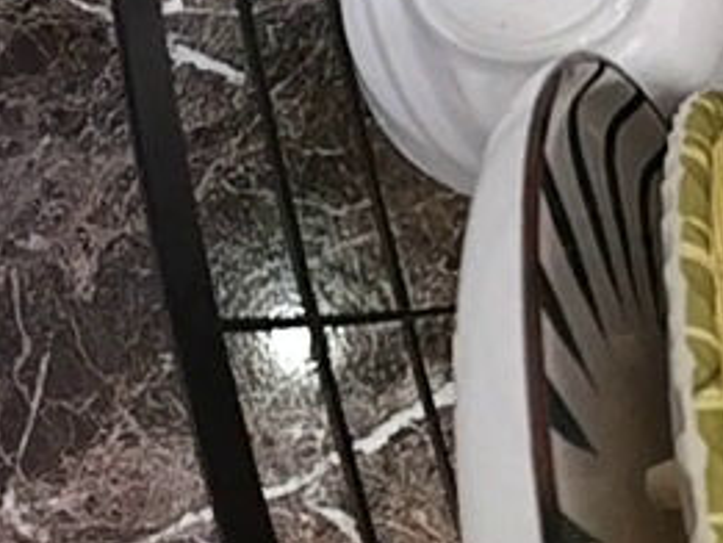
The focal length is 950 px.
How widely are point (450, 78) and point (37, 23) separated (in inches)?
7.90

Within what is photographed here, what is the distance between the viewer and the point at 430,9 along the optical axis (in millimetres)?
208

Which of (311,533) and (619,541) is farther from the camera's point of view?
(311,533)

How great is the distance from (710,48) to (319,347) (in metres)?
0.150

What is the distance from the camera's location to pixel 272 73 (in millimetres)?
308

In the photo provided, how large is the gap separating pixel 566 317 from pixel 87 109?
0.849 ft

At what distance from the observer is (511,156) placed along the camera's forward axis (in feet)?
0.390

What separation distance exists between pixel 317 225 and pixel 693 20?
13.9cm

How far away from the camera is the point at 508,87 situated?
0.680 ft

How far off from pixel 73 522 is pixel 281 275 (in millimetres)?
122

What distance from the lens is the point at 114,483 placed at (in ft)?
1.055

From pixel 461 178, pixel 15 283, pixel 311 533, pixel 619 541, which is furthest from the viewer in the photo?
pixel 15 283

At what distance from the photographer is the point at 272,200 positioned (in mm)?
306

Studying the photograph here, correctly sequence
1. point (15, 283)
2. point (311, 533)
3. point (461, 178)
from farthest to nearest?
point (15, 283), point (311, 533), point (461, 178)

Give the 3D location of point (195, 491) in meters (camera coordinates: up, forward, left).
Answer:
(-0.074, 0.311, 0.056)

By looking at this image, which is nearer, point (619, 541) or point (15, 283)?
point (619, 541)

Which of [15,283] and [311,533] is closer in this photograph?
[311,533]

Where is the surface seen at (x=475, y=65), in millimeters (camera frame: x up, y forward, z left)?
(46, 207, -25)

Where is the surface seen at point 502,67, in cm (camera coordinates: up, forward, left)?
(4.5, 20.5, -3.1)

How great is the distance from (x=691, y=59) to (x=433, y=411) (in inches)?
5.23

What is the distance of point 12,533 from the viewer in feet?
1.102

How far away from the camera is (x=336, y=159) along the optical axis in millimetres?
299

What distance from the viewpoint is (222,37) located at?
31.4cm
